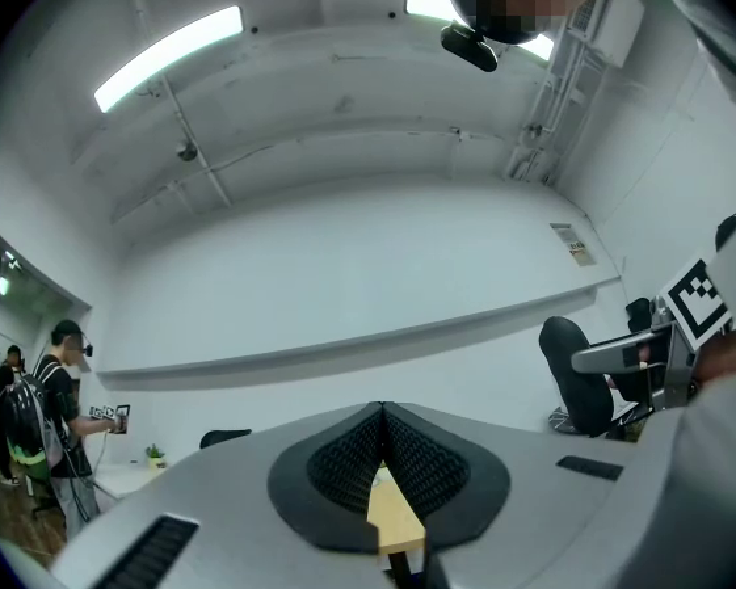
(1) Which is closer to the camera if you compare the spot at (409, 206) and the spot at (343, 379)?
Solution: the spot at (343, 379)
(2) Could you estimate how far the spot at (451, 268) is from the camera?
Solution: 1.26m
(3) does the spot at (276, 155) sit further than 3m away from the lens
True or false?
Solution: false
(4) distance camera the spot at (483, 239)
Solution: 1.39m
(5) What's the z-distance of the spot at (227, 424) from the camera?
Solution: 0.97m
(6) Give the depth of the spot at (251, 362) relative to the camera.
Solution: 1.16m
